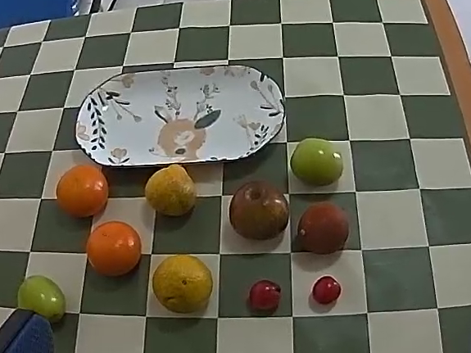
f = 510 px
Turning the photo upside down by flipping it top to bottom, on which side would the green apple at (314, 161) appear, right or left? right
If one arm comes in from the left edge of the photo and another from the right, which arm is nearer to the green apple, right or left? right
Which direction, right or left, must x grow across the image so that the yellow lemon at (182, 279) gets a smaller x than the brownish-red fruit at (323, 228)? right
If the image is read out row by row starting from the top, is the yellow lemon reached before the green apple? no
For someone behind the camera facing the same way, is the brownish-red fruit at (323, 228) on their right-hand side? yes
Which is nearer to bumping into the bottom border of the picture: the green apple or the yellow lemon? the yellow lemon
